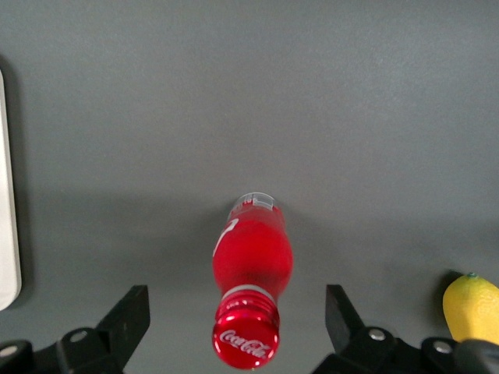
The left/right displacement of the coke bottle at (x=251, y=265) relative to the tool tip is 1 cm to the right.
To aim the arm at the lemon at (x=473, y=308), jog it 20 cm to the right and 7 cm down.
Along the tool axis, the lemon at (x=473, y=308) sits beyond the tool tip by 10 cm.
